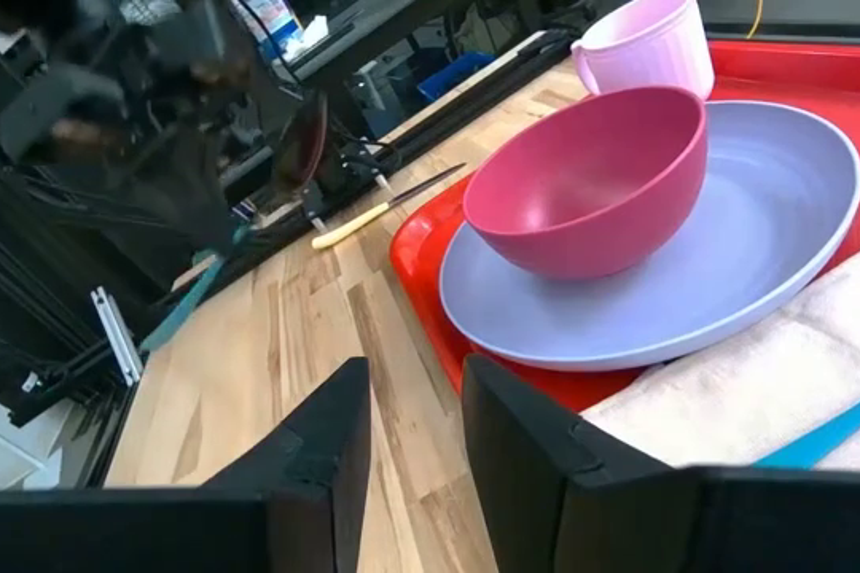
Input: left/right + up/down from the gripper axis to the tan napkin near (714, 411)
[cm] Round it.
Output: Right by 15 cm / down by 8 cm
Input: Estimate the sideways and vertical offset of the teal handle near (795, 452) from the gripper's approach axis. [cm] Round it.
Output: Right by 17 cm / down by 8 cm
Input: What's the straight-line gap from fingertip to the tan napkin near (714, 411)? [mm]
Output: 205 mm
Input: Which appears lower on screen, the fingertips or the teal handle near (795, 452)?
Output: The teal handle near (795, 452)
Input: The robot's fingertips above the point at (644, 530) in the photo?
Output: Yes
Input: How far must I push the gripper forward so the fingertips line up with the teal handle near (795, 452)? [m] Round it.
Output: 0.08 m
